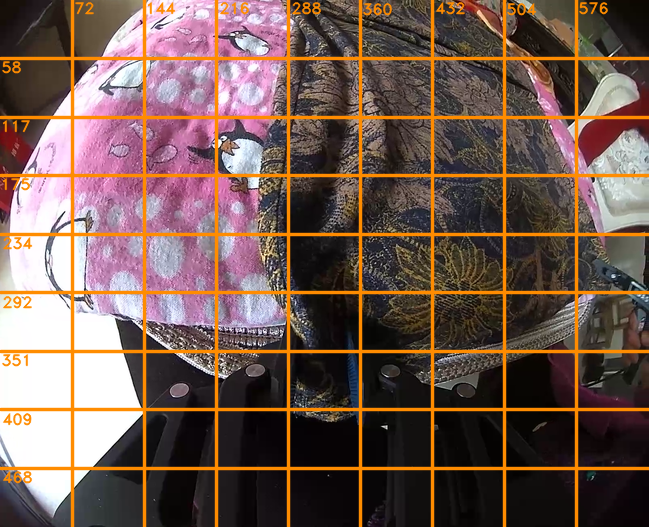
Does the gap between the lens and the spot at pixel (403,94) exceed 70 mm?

Yes

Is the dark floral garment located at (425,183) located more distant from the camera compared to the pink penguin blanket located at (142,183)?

Yes

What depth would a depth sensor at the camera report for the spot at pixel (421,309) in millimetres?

It's 126 mm away.

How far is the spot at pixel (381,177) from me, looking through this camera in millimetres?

129 mm.

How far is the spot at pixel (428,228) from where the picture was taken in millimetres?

That's 133 mm.

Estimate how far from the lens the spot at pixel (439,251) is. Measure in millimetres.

132 mm or so.

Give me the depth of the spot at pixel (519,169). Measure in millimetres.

It's roughly 183 mm from the lens.

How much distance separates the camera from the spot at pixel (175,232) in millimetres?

About 103 mm from the camera.

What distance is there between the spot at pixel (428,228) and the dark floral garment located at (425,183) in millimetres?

33 mm

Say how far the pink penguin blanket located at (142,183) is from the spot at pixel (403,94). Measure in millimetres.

Looks like 196 mm.

